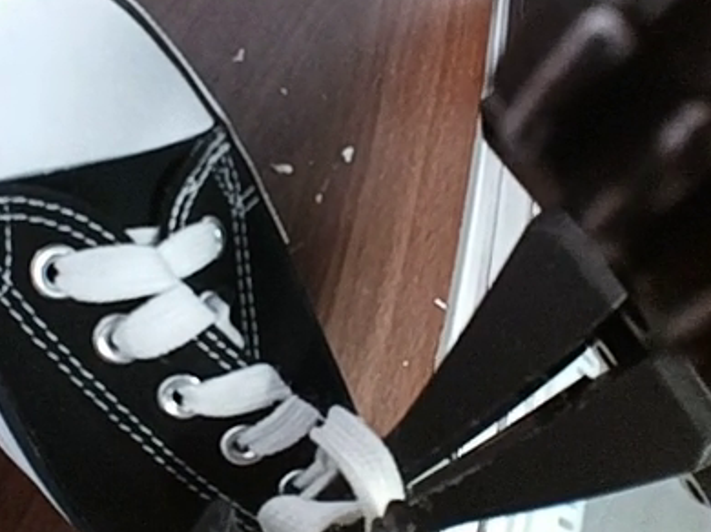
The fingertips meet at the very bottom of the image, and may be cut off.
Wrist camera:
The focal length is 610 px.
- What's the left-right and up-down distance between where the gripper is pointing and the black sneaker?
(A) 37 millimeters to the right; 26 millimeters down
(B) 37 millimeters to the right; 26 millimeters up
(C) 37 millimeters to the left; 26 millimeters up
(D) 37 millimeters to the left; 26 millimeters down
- C
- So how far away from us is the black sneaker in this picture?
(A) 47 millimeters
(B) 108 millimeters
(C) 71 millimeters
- B
